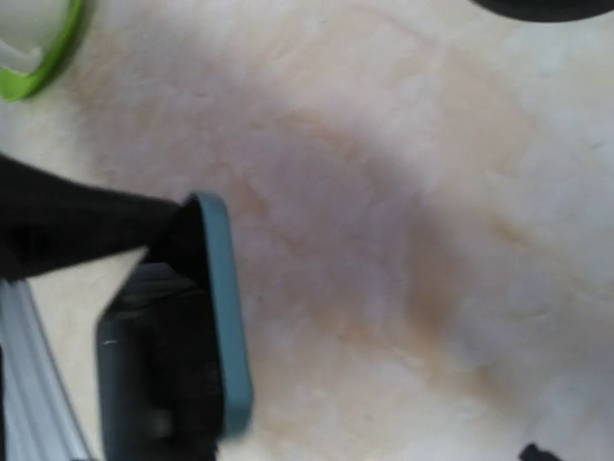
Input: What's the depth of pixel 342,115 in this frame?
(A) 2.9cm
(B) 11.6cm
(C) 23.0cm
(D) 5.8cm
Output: C
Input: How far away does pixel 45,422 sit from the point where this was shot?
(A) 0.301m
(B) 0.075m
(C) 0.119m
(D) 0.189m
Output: A
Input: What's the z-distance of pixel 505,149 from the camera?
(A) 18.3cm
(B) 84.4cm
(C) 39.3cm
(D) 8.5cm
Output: A
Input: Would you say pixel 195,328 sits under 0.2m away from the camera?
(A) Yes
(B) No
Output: A
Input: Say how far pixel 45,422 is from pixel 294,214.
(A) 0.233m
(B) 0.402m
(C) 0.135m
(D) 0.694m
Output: A
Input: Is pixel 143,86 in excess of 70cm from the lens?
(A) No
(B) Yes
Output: A
